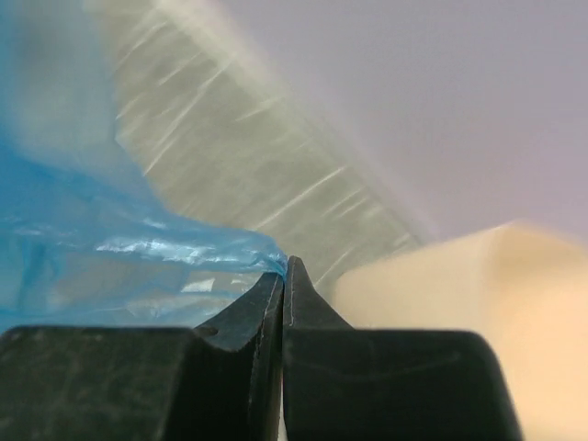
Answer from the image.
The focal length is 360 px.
Prompt: Is the point at (315,63) out past 20 cm from the camera? True or false?
Response: true

Prompt: Is the point at (246,218) out past 20 cm from the camera? True or false?
Response: true

Prompt: Is the point at (373,326) out past 20 cm from the camera? True or false?
Response: true

